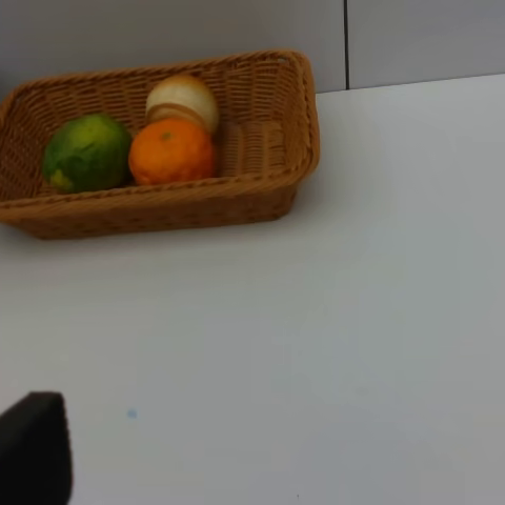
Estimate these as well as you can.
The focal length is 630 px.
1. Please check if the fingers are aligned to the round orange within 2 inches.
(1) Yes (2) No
(2) No
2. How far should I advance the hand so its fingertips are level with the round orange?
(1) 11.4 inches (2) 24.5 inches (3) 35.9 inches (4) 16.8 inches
(4) 16.8 inches
